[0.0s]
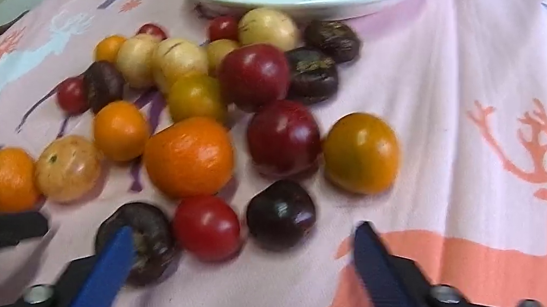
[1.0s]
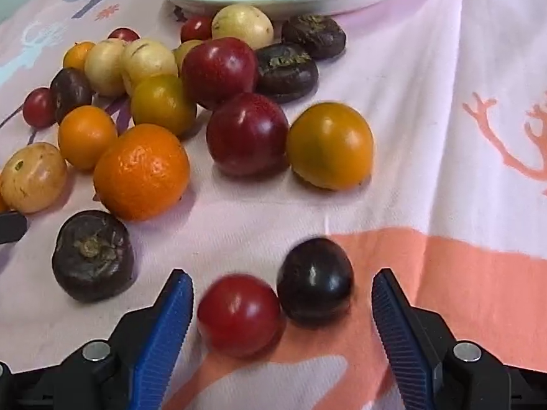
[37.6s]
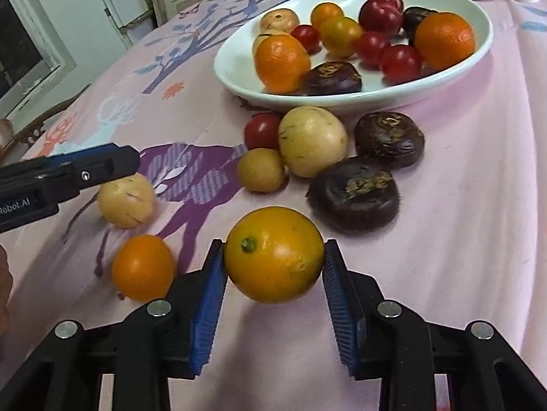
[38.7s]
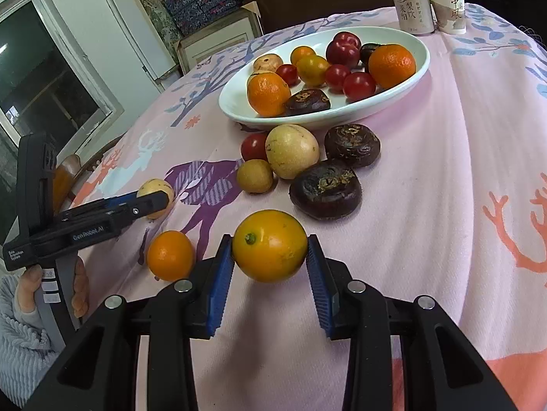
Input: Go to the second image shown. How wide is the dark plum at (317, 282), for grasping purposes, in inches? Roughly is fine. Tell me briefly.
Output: Roughly 1 inch.
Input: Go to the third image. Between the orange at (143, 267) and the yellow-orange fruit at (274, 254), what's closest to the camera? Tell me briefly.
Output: the yellow-orange fruit
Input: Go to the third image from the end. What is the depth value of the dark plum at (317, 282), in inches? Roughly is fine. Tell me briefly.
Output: 5 inches from the camera.
